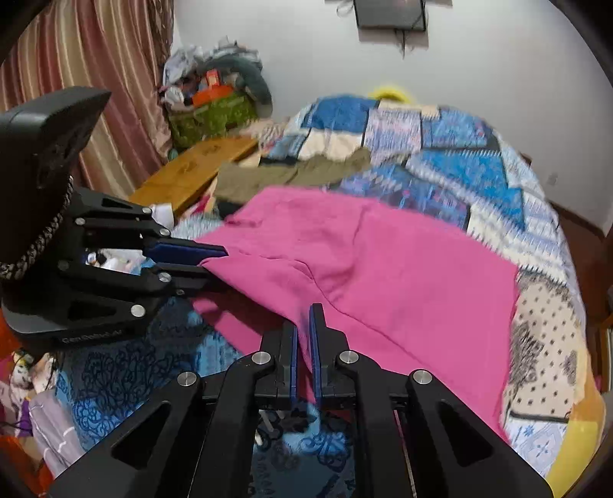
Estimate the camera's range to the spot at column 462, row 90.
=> That's 88.9 centimeters.
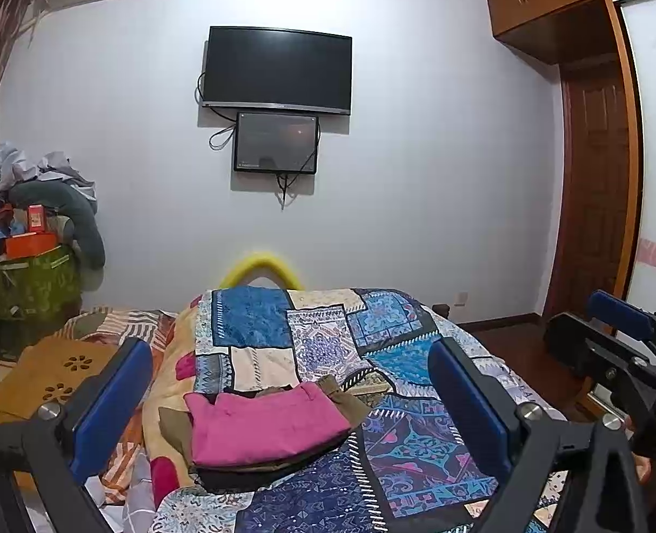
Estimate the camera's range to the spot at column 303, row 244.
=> That's 172.8 centimeters.
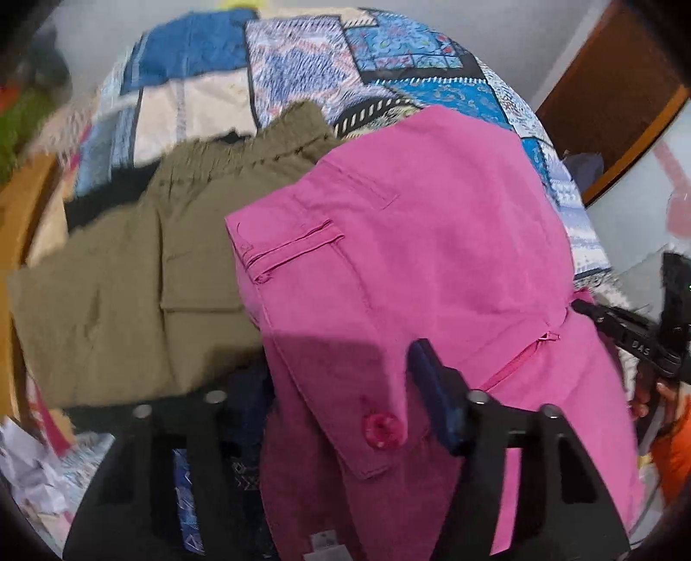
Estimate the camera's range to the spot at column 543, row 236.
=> That's 16.1 centimeters.
